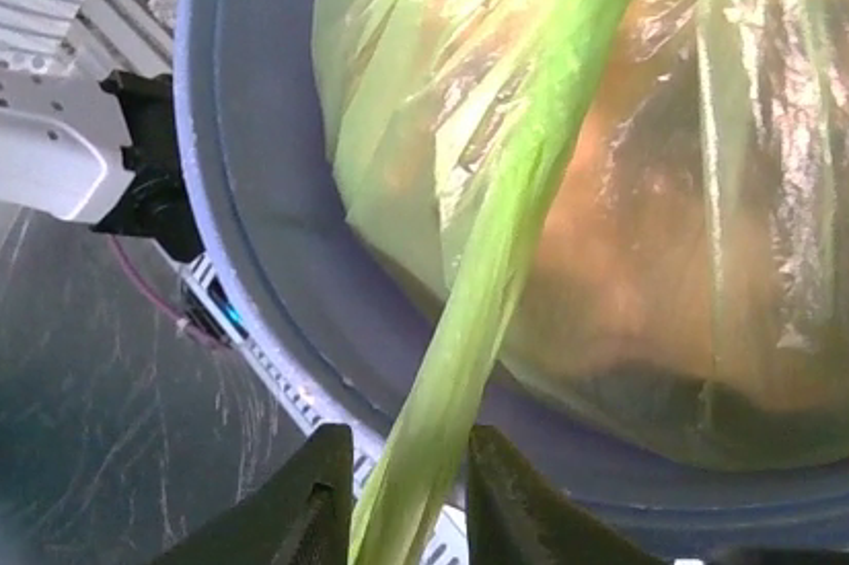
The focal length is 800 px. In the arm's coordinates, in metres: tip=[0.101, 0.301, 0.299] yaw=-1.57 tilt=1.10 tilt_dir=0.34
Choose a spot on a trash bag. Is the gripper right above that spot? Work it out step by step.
Trash bag: pixel (753, 116)
Spot straight below the gripper: (731, 435)
Gap right in the image ≈ 0.062 m
Gap up in the image ≈ 0.052 m
Image right, in the arm's axes = (cos(yaw), sin(yaw)) = (cos(-1.57), sin(-1.57)) = (0.001, -1.000)
Image up, in the arm's axes = (-sin(yaw), cos(yaw)) = (1.000, 0.001)
Move = gap right × image right + gap up × image up = 0.062 × (0.001, -1.000) + 0.052 × (1.000, 0.001) = (0.052, -0.062) m
Target = tip + move = (0.101, 0.301) + (0.052, -0.062) = (0.153, 0.239) m
Length of the move = √(0.052² + (-0.062)²) = 0.081 m
Lined up (within 0.02 m)? 0.081 ≥ 0.02, so no
